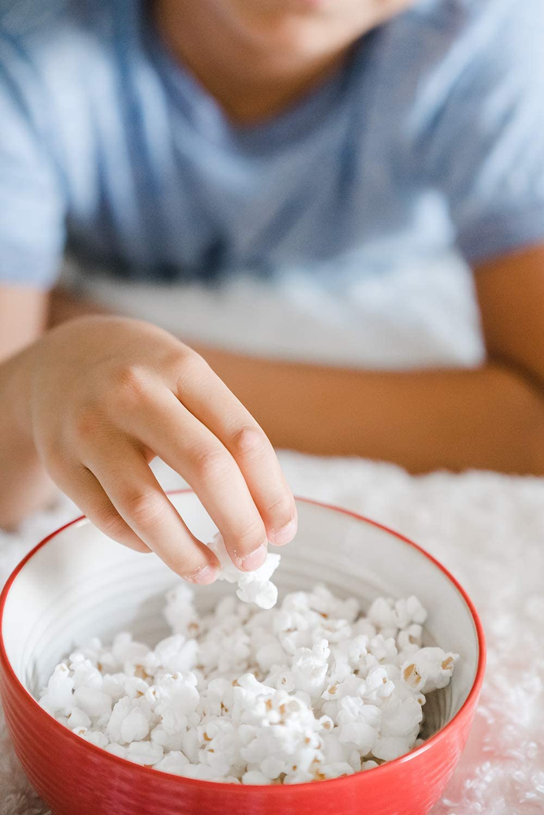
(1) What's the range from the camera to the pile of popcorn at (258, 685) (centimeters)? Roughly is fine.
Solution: 36 cm
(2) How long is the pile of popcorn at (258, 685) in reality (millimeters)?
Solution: 130 mm
